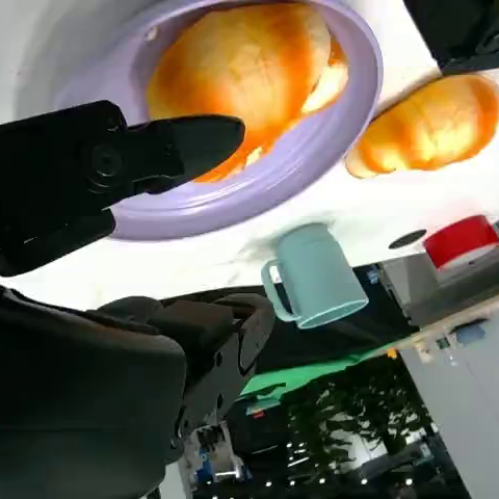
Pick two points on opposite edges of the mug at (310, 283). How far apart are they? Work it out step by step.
True span ≈ 11.1 cm
Endpoints: (285, 234), (329, 321)
Apparent span = sqrt((329 - 285)^2 + (321 - 234)^2) = 97 px
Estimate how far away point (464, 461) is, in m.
2.050
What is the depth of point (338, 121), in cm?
25.9
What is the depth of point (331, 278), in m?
0.417
